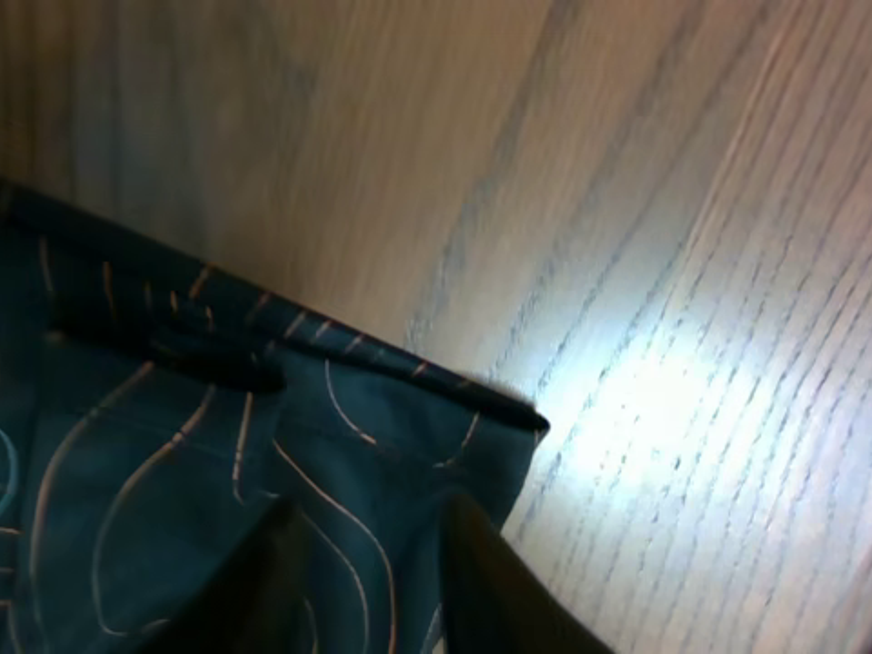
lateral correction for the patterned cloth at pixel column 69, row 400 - left
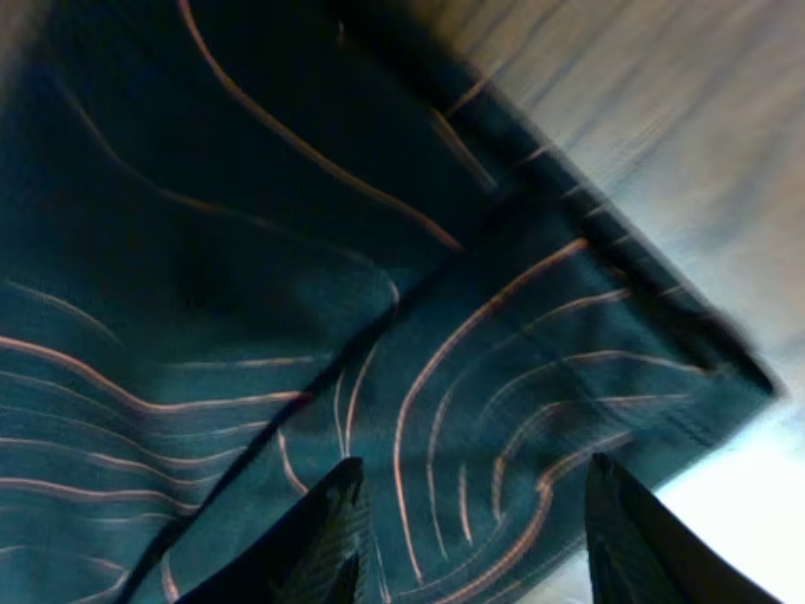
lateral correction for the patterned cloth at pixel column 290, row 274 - left
